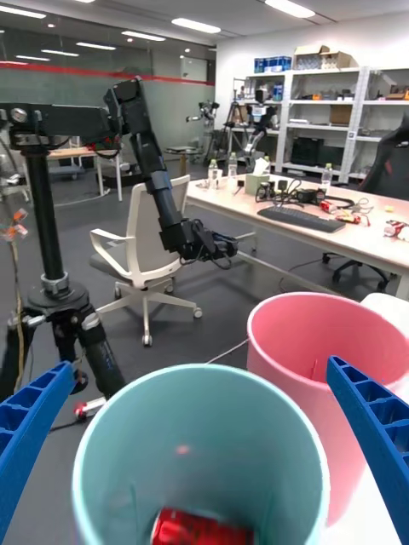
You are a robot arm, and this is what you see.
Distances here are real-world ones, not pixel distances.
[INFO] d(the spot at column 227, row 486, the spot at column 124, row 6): 7.19 metres
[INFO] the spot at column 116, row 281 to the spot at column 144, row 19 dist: 5.85 metres
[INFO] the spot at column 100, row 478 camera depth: 0.24 metres
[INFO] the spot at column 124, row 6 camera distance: 5.58 metres
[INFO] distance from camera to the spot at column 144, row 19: 6.08 metres
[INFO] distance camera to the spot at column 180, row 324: 2.18 metres
